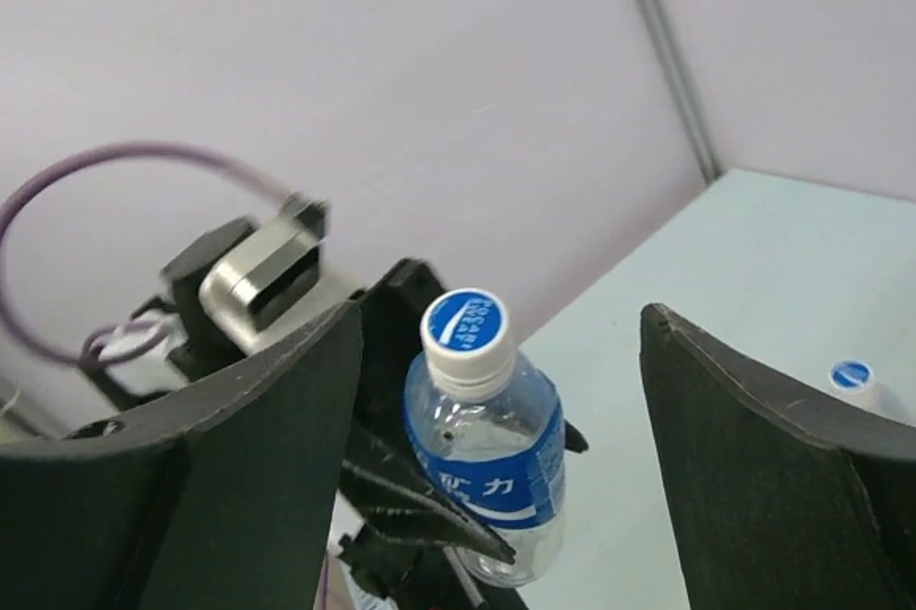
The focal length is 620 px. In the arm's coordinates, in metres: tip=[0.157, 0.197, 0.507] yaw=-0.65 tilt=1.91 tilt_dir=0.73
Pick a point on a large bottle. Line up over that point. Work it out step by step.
Large bottle: at (484, 416)
Where the gripper would land: below the image
Gap right in the image ≈ -0.037 m
Gap up in the image ≈ 0.037 m
Image right, in the arm's axes = (cos(yaw), sin(yaw)) = (cos(-0.65), sin(-0.65)) = (0.796, -0.605)
Image up, in the arm's axes = (-sin(yaw), cos(yaw)) = (0.605, 0.796)
Move = gap right * image right + gap up * image up = -0.037 * (0.796, -0.605) + 0.037 * (0.605, 0.796) = (-0.007, 0.052) m
Goal = tip + move = (0.157, 0.197) + (-0.007, 0.052) = (0.150, 0.249) m
Distance to move = sqrt((-0.007)^2 + 0.052^2) = 0.052 m
Lined up before moving (within 0.02 m)? 0.052 >= 0.02, so no
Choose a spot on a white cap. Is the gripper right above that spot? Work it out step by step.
White cap: at (470, 351)
Where the gripper would land: below the image
Gap right in the image ≈ -0.027 m
Gap up in the image ≈ 0.035 m
Image right, in the arm's axes = (cos(yaw), sin(yaw)) = (cos(-0.65), sin(-0.65)) = (0.796, -0.605)
Image up, in the arm's axes = (-sin(yaw), cos(yaw)) = (0.605, 0.796)
Move = gap right * image right + gap up * image up = -0.027 * (0.796, -0.605) + 0.035 * (0.605, 0.796) = (0.000, 0.044) m
Goal = tip + move = (0.157, 0.197) + (0.000, 0.044) = (0.157, 0.241) m
Distance to move = sqrt(0.000^2 + 0.044^2) = 0.044 m
Lined up (within 0.02 m)? 0.044 >= 0.02, so no
